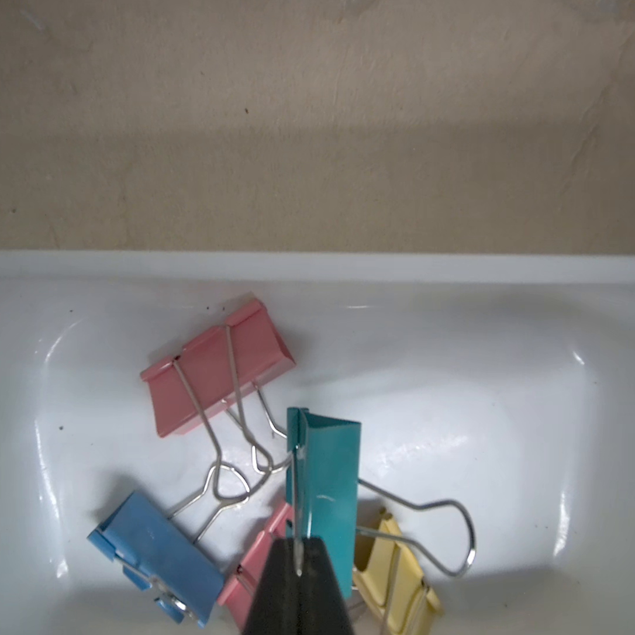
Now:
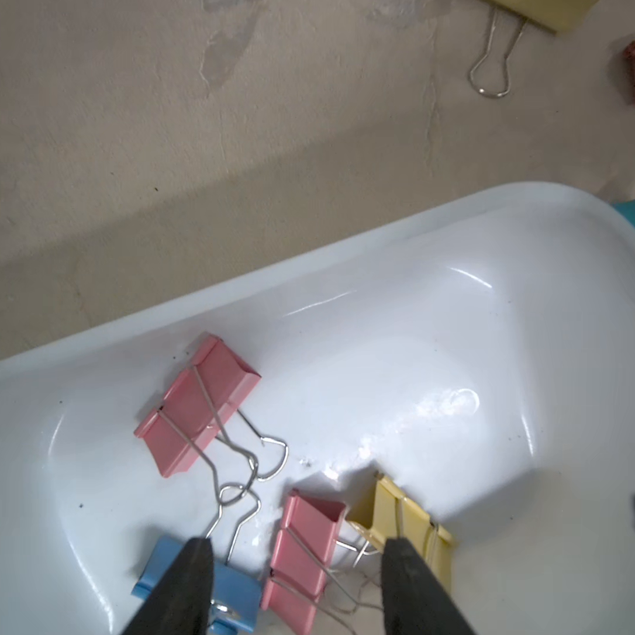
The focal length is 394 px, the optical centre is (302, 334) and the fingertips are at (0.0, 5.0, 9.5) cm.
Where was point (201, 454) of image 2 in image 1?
[206, 422]
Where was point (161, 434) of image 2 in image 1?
[169, 385]
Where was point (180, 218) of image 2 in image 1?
[263, 155]
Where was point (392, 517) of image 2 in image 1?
[387, 563]
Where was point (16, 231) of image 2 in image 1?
[76, 101]
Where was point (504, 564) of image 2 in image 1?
out of view
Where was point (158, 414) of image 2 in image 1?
[172, 364]
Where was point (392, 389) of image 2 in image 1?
[430, 428]
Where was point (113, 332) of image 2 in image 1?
[152, 264]
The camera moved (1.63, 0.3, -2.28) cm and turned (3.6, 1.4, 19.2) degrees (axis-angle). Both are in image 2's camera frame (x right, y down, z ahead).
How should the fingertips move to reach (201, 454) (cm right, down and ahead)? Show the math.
Match in image 1: (206, 422)
Lens distortion: small
Without the rotation = (206, 422) rotated by (-3.6, -1.4, -19.2) degrees = (233, 478)
Shift in x = 233 - 201 = 32 px
Pixels from centre = 233 - 302 = -69 px
Depth = (focal length * move right - pixels from centre * move ahead) / shift = (394 * 1.63 - (-69) * (-2.28)) / 32 = (642.22 - 157.32) / 32 = 484.9 / 32 = 15.2 cm
Right of the camera ~ -3.9 cm
Down from the camera ~ 4.3 cm
Offset = (right, down, depth) - fingertips = (-3.9, 4.3, 15.2) - (0.0, 5.0, 9.5) = (-3.9, -0.7, 5.7) cm
If I closed now, would that point be between the fingertips? no
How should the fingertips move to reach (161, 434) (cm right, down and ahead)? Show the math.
Match in image 1: (169, 385)
Lens distortion: small
Without the rotation = (169, 385) rotated by (-3.6, -1.4, -19.2) degrees = (185, 454)
Shift in x = 185 - 161 = 24 px
Pixels from centre = 185 - 302 = -117 px
Depth = (focal length * move right - pixels from centre * move ahead) / shift = (394 * 1.63 - (-117) * (-2.28)) / 24 = (642.22 - 266.76) / 24 = 375.46 / 24 = 15.6 cm
Right of the camera ~ -5.6 cm
Down from the camera ~ 3.7 cm
Offset = (right, down, depth) - fingertips = (-5.6, 3.7, 15.6) - (0.0, 5.0, 9.5) = (-5.6, -1.3, 6.1) cm
If I closed now, would that point be between the fingertips? no
